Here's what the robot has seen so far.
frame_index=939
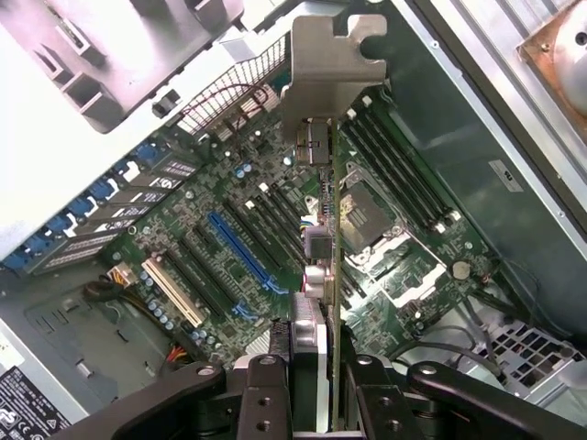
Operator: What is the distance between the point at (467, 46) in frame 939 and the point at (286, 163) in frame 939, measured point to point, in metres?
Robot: 0.239 m
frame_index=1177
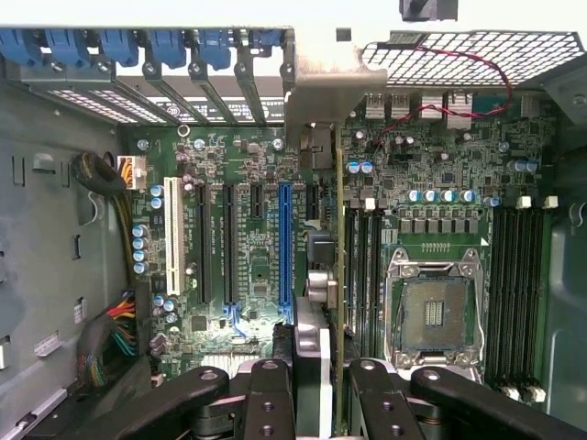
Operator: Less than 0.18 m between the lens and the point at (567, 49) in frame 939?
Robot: no
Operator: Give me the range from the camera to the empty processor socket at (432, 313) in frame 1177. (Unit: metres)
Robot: 0.279 m
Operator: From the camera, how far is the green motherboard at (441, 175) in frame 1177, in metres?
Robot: 0.271 m
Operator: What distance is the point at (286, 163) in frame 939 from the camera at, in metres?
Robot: 0.368 m
